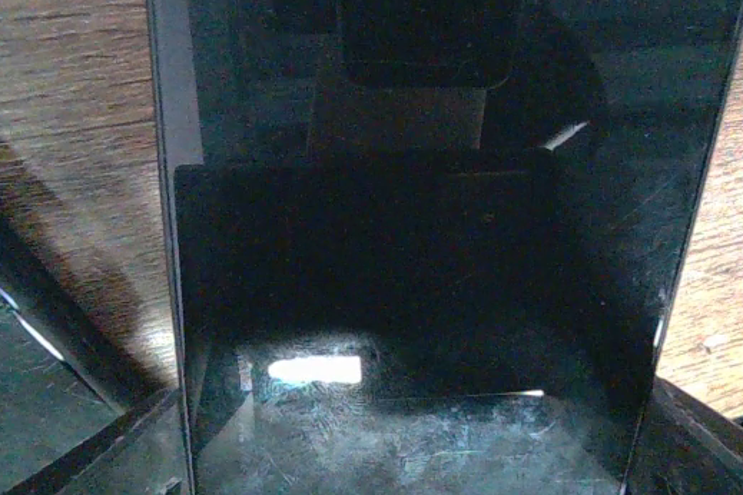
In the tool frame, the up-or-down offset from the tool line to the phone is 0.037 m up.
Relative to the jaws, the side-to-side position of the phone is 0.002 m right.
